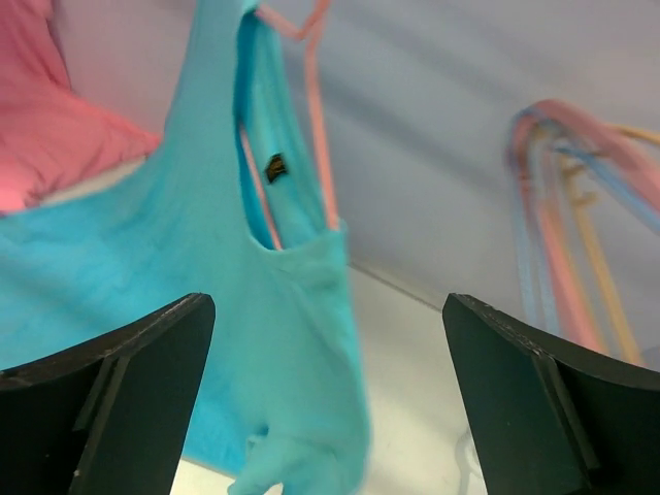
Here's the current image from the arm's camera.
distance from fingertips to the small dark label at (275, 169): 14.8 cm
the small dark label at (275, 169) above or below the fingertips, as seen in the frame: above
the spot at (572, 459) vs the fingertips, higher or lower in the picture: lower
